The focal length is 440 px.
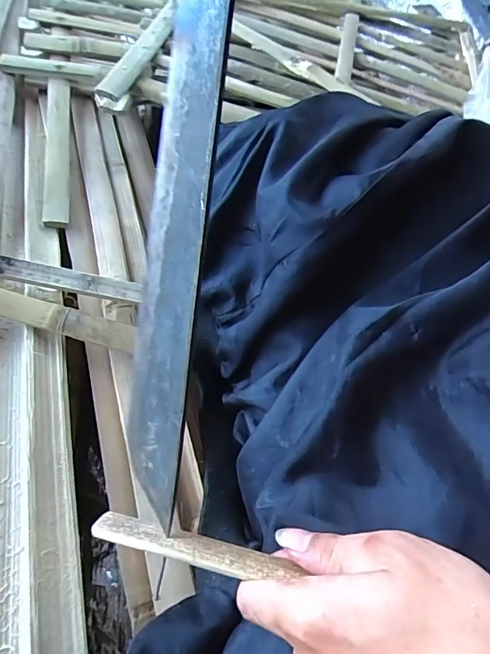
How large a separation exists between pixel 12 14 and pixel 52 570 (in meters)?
0.65

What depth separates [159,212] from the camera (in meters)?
0.19

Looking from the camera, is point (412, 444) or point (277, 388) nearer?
point (412, 444)

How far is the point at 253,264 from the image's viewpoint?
0.35m

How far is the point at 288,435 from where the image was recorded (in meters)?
0.31

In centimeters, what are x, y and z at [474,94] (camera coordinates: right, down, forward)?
(29.4, -29.7, 56.1)

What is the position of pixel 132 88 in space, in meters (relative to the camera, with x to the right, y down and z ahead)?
(-0.124, -0.264, 0.485)

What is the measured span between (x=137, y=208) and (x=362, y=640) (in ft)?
1.36

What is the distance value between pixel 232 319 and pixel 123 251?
14.0 centimetres

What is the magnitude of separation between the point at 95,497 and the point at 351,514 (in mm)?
217

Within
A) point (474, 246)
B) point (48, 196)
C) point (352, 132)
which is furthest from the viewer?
point (48, 196)

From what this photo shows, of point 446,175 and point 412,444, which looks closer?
point 412,444

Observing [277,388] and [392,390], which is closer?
[392,390]

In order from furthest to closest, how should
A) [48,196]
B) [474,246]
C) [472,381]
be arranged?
[48,196], [474,246], [472,381]

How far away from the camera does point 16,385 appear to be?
0.33m

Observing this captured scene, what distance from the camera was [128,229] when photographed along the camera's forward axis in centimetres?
44.4

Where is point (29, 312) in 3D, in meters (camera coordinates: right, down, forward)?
(-0.168, -0.011, 0.341)

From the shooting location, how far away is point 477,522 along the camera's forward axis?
235 mm

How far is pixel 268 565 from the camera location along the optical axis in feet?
0.71

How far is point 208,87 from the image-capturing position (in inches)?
6.37

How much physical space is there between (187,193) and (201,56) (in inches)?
1.93

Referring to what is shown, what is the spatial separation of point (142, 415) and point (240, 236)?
7.46 inches

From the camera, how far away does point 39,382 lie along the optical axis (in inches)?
12.63
